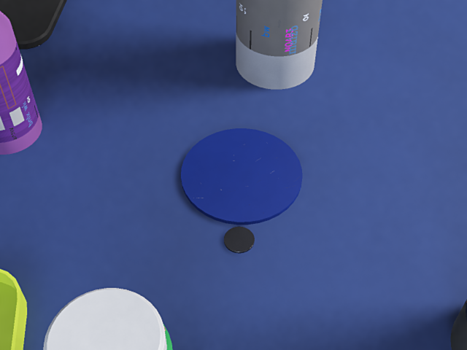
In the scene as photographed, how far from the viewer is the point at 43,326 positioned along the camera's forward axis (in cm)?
47.9

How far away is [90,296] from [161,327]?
0.04 m

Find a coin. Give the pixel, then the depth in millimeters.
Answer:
[238,239], 524 millimeters

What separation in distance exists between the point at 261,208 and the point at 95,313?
0.24 m

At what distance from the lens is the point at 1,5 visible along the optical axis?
0.70 metres

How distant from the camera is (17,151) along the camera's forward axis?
1.913 feet

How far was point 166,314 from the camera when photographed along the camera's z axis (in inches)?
19.10

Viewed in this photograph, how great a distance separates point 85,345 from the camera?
314 mm

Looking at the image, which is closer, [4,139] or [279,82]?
[4,139]

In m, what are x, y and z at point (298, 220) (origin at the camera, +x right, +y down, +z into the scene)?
(0.051, 0.036, 0.538)

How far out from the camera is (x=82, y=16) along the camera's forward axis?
0.70 meters

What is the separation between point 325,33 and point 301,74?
0.08 meters

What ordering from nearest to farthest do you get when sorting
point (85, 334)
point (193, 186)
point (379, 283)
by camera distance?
point (85, 334) → point (379, 283) → point (193, 186)

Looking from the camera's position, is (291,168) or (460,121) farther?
(460,121)

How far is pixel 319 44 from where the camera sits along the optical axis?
26.54 inches

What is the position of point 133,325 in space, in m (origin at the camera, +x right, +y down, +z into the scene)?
(-0.047, 0.071, 0.320)

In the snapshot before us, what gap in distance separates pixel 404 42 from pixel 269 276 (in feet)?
1.00

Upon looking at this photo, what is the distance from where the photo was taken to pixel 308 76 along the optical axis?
2.102ft
